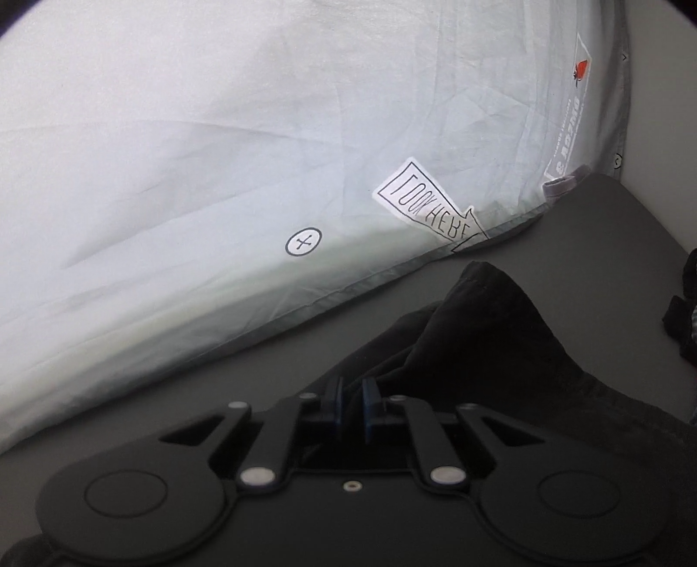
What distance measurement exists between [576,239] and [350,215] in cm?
27.2

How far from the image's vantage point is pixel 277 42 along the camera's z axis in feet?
0.384

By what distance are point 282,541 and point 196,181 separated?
0.519 feet

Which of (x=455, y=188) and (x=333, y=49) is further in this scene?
(x=455, y=188)

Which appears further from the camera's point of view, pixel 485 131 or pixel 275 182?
pixel 485 131

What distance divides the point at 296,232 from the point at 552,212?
1.088ft

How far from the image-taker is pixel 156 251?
0.490 feet

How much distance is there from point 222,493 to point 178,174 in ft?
0.474

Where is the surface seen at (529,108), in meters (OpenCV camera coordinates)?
(0.177, -0.198, 0.253)

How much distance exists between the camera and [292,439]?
2.71 inches

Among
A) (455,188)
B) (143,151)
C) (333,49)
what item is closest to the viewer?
(143,151)

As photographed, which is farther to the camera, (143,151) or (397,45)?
(397,45)

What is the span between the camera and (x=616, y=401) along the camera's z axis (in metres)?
0.133

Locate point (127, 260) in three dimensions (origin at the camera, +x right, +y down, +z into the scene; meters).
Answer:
(-0.123, -0.022, 0.140)

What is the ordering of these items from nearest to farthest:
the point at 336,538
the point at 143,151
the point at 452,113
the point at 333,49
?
the point at 336,538
the point at 143,151
the point at 333,49
the point at 452,113

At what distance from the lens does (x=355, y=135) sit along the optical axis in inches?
7.10

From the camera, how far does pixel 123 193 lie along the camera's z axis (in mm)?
119

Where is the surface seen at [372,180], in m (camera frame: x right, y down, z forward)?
(0.010, -0.082, 0.210)

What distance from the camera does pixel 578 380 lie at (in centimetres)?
14.6

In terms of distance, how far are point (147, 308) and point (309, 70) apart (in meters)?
0.164

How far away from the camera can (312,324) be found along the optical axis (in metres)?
0.228

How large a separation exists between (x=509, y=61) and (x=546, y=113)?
0.110 meters

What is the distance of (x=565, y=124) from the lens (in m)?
0.312
